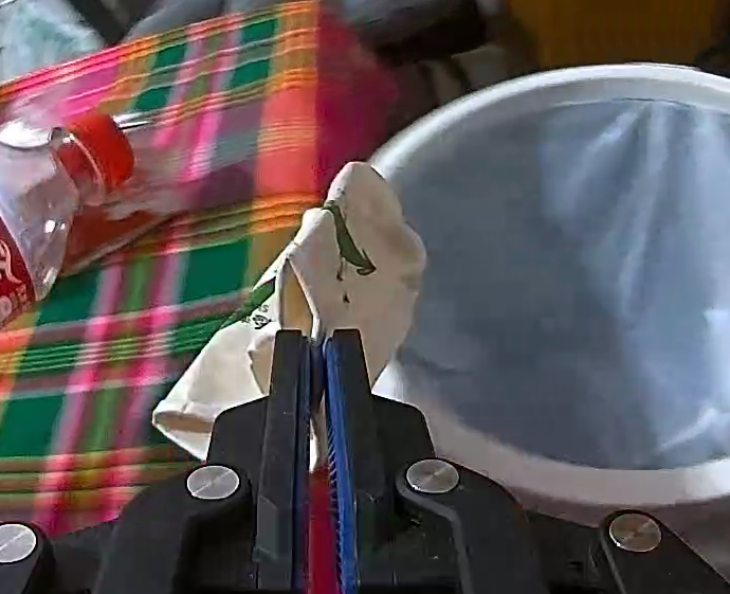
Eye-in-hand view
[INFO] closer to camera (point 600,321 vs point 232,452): point 232,452
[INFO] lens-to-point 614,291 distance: 36 cm
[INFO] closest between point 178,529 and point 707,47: point 178,529
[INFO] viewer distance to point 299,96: 38 cm
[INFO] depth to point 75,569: 7 cm
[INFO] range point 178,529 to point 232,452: 2 cm
